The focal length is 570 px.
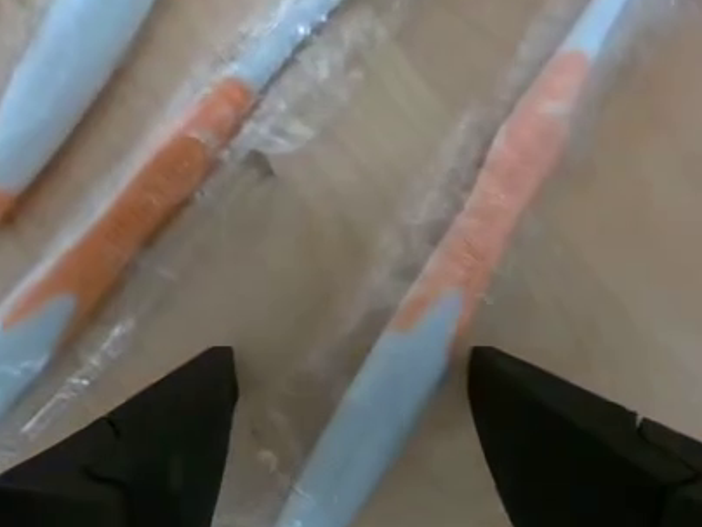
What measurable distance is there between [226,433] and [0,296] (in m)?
0.052

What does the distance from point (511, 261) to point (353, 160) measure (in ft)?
0.116

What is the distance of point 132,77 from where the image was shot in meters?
0.102

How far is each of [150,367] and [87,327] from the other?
0.014m

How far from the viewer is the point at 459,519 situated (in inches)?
4.30

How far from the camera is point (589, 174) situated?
11.0 cm

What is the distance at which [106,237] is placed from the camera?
98 mm

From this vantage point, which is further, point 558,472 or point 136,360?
point 136,360

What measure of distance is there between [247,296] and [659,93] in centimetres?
8.6

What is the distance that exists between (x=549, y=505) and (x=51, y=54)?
0.109 meters

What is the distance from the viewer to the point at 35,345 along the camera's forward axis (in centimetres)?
9.8

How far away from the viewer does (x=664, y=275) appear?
4.39 inches

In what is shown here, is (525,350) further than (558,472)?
Yes

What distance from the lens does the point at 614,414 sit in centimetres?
7.9

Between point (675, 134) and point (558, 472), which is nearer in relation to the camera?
point (558, 472)

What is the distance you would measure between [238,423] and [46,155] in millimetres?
62

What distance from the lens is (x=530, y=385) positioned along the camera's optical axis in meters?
0.088

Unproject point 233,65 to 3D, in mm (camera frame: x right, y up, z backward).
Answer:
(-22, 37, -103)

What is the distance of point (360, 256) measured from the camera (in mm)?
107

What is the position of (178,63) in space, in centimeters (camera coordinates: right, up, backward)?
(-3.3, 3.8, -10.3)

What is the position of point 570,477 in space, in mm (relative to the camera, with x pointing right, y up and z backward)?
(28, -28, -76)
